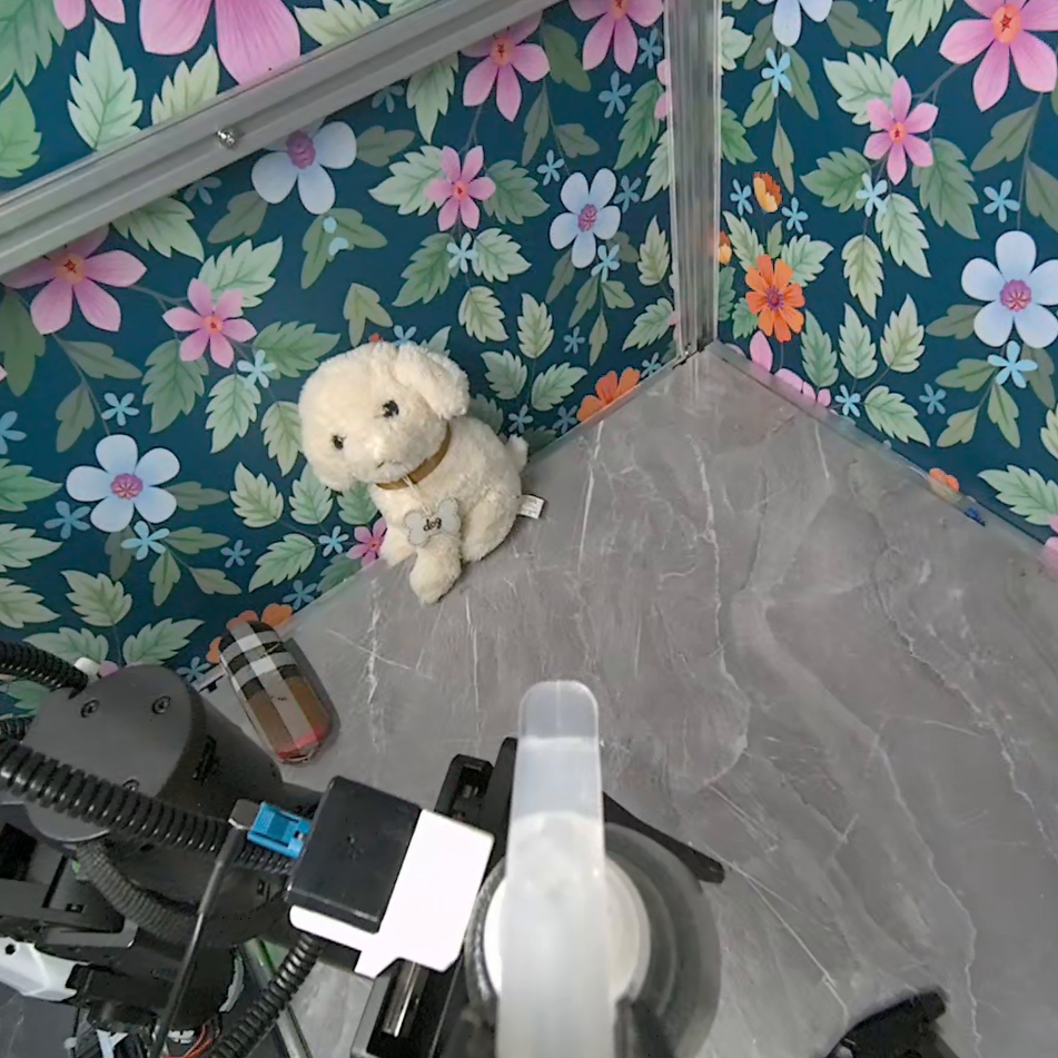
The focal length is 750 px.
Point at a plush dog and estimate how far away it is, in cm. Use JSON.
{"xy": [393, 433], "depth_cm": 64.4}
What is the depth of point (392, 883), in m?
0.192
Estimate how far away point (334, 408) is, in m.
0.643
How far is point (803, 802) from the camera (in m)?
0.582
